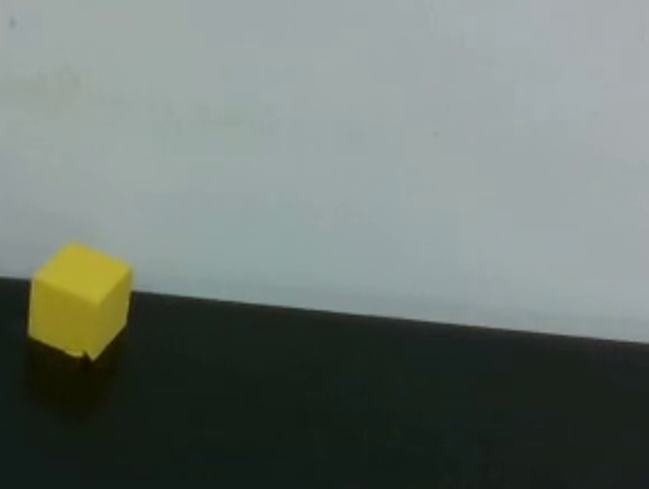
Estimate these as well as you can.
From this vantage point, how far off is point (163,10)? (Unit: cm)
approx. 63.9 centimetres
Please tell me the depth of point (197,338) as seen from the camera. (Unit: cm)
approx. 67.0 centimetres
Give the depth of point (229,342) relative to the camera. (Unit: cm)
approx. 67.2 centimetres
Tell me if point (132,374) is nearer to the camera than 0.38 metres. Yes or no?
no
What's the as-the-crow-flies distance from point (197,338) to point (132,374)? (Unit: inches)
approx. 1.8 inches
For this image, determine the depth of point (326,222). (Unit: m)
approx. 0.717 metres
